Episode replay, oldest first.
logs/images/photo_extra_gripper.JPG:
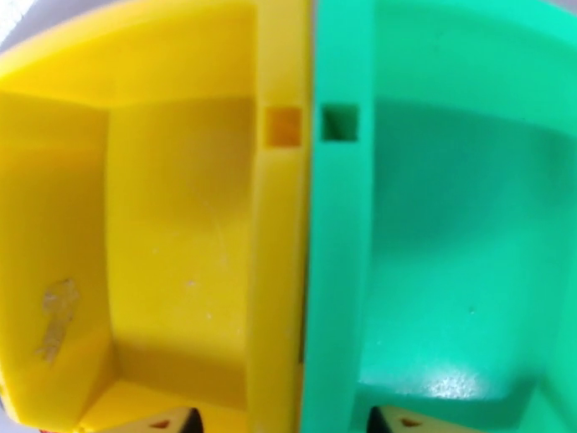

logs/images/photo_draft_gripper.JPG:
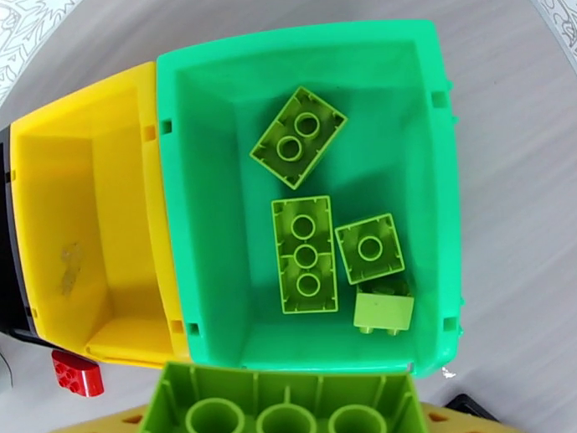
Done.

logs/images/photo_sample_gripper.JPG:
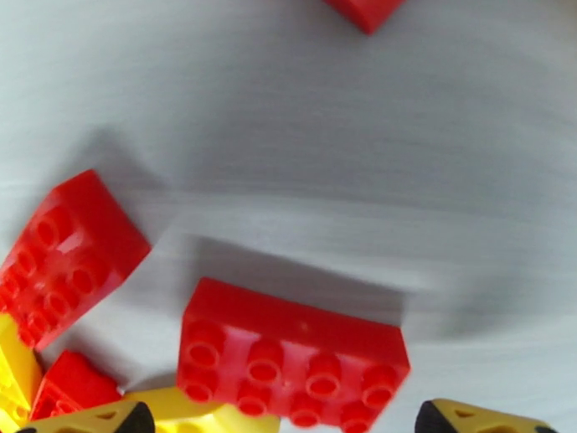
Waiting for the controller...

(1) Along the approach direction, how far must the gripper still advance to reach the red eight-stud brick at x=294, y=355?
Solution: 1.0 centimetres
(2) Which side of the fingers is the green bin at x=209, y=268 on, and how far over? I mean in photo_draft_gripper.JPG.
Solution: 3.9 centimetres to the left
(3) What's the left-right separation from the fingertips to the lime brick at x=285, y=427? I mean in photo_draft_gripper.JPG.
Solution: 0.3 centimetres to the left
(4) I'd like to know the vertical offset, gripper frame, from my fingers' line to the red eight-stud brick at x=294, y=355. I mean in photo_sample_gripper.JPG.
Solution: 1.9 centimetres up
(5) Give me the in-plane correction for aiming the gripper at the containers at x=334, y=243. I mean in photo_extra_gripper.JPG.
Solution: 0.5 centimetres to the right, 6.0 centimetres up
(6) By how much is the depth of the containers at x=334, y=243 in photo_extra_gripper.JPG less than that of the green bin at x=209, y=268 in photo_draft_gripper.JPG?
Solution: 10.4 centimetres
